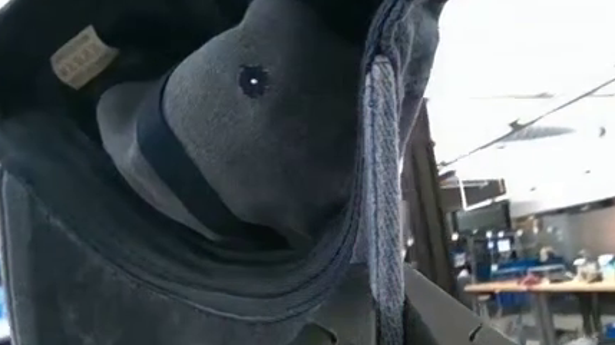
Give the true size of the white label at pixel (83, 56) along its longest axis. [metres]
Roughly 0.02 m
